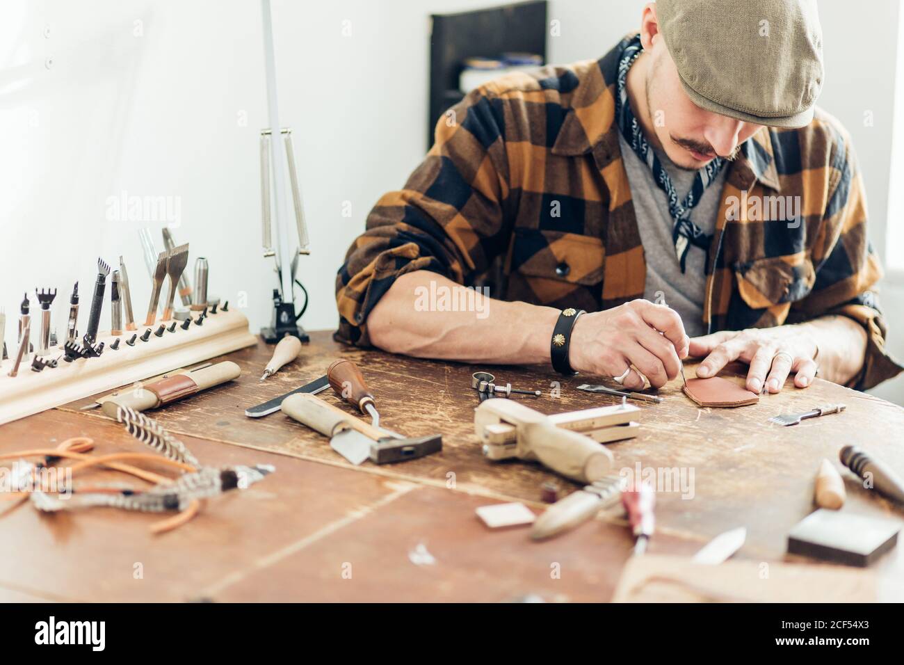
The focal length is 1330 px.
the rolled-up sleeve at (433, 215) breadth (m)	0.17
camera depth of the rolled-up sleeve at (433, 215) (m)	1.80
Euclidean distance the rolled-up sleeve at (433, 215) to the metal stamping tool at (97, 303) (m)	0.49
the metal stamping tool at (97, 303) len (m)	0.10
